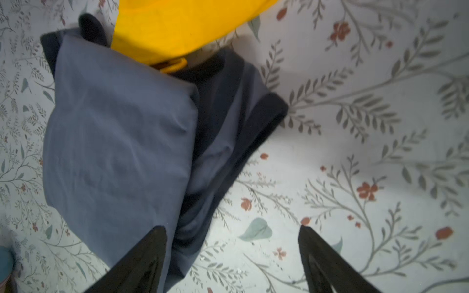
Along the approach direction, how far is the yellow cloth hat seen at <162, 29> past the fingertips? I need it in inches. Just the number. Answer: 4.8
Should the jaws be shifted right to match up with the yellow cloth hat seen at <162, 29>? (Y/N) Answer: N
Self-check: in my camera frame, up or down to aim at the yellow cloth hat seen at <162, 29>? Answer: up
